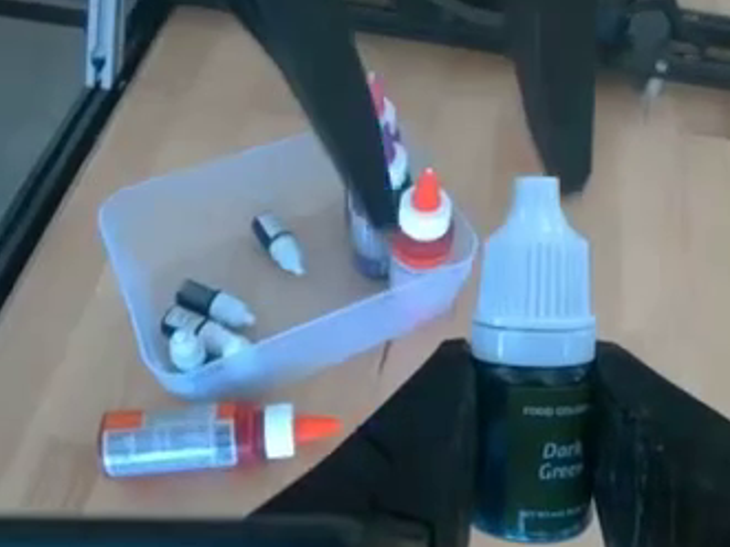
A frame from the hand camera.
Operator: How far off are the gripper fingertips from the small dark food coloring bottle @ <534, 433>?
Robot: Distance is 1.4 centimeters.
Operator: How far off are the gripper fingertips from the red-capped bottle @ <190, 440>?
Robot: Distance is 29.7 centimeters.
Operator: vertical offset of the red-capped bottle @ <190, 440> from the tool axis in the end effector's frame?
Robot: Move the gripper 15.1 centimeters down.
